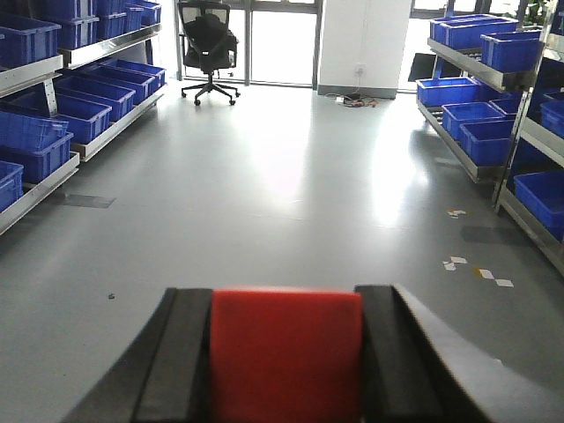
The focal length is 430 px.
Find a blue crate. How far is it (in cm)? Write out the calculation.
Position in the image: (480, 109)
Edges: (444, 126), (489, 105)
Span in pixels = √((489 - 444)² + (126 - 105)²) = 50 px
Real span ≈ 36.6 cm
Distance from the camera = focal length · real span / span in pixels = 430 · 36.6 / 50 = 314.8 cm
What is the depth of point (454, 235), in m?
2.228
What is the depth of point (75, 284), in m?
1.768
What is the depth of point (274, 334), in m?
0.091
